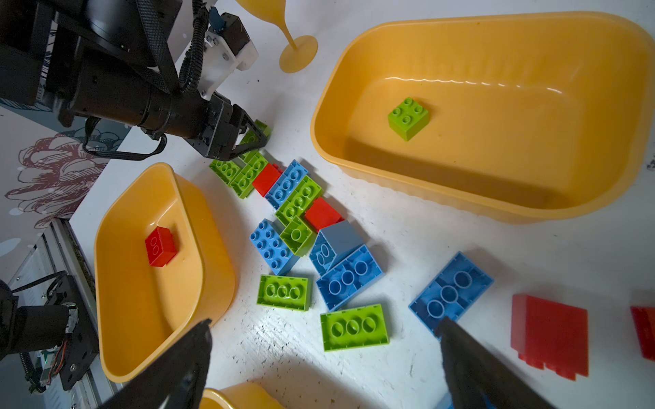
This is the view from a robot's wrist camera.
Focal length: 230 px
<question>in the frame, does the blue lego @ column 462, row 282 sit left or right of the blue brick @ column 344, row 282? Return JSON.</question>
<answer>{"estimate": "right"}</answer>
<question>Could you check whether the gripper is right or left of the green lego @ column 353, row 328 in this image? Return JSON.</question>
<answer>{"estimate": "left"}</answer>
